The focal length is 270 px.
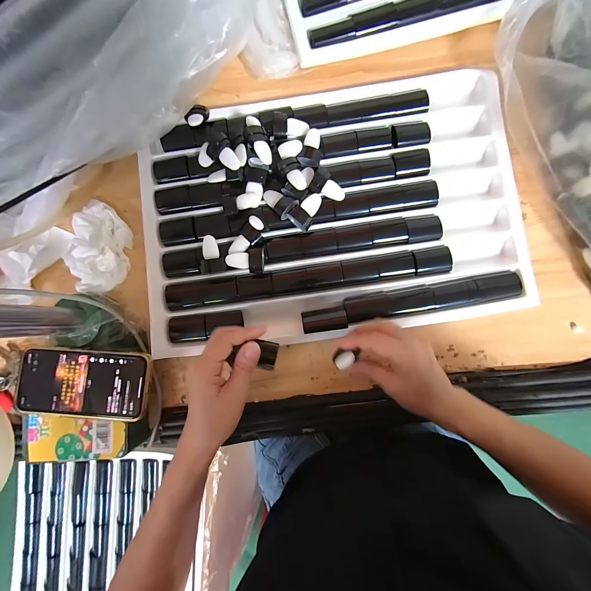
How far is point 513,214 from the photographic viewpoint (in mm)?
360

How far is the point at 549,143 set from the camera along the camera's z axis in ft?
1.23

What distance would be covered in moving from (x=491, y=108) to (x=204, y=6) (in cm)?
37.4

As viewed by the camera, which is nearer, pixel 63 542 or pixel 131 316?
pixel 131 316

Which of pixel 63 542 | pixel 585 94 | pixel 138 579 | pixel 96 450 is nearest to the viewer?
pixel 138 579

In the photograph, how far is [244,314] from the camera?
0.36 metres

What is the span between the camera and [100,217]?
0.38 m

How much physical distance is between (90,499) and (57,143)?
649 millimetres

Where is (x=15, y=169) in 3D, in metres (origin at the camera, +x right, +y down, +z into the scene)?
(-0.310, -0.139, 0.299)

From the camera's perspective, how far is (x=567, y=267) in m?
0.37

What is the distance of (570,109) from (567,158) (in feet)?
0.27

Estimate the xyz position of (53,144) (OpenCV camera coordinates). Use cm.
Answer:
(-25.7, -16.0, 28.6)

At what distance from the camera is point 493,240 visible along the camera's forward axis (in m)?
0.38

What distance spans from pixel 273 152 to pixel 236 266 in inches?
6.15

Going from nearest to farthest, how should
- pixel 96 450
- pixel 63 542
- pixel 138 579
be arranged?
pixel 138 579, pixel 96 450, pixel 63 542

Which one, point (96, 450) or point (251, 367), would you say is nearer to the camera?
point (251, 367)

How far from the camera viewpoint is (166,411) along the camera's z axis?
357mm

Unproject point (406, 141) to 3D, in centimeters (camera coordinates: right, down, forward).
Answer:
(15.1, -21.0, 36.9)

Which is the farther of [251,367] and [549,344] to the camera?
[549,344]

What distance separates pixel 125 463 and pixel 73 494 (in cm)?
11.2

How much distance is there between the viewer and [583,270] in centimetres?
36.5

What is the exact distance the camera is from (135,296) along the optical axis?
38.1cm
